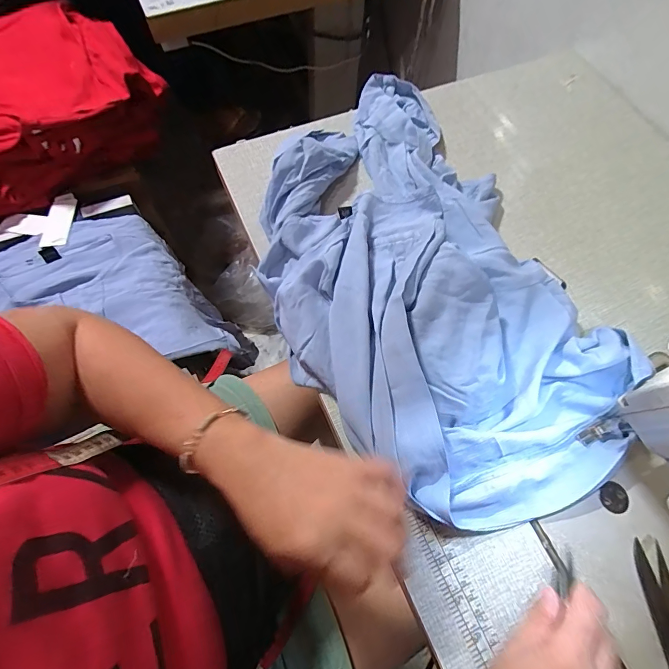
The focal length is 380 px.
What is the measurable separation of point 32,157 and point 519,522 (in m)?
0.91

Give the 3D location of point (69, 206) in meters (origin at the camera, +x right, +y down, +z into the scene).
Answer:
(-0.514, -0.248, 0.744)

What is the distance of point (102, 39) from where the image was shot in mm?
707

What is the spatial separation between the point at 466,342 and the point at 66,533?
30.5 centimetres

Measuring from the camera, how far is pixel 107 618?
22.4cm

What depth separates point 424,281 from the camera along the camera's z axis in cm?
32.0

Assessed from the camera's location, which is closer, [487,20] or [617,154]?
[617,154]

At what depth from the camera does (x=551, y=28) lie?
55.7 cm

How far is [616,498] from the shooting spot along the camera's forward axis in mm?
317

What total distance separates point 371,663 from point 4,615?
1.191 feet

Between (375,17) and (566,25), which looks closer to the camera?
(566,25)

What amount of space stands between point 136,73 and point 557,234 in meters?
0.80

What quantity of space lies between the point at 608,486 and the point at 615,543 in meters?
0.04

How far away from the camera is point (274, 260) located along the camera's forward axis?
14.76 inches

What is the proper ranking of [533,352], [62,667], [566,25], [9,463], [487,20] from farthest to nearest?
1. [487,20]
2. [566,25]
3. [533,352]
4. [9,463]
5. [62,667]

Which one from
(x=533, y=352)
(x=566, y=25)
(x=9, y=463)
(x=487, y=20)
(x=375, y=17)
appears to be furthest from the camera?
(x=375, y=17)

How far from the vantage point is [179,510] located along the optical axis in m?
0.33

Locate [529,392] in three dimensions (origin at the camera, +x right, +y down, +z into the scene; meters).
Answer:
(0.164, 0.049, 0.321)

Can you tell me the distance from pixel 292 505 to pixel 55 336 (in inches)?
9.20

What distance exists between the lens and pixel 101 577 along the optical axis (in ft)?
0.76

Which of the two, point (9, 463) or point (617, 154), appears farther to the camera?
point (617, 154)

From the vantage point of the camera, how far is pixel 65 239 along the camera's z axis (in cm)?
70.0

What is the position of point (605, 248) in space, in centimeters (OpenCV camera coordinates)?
(29.6, -9.4, 41.4)
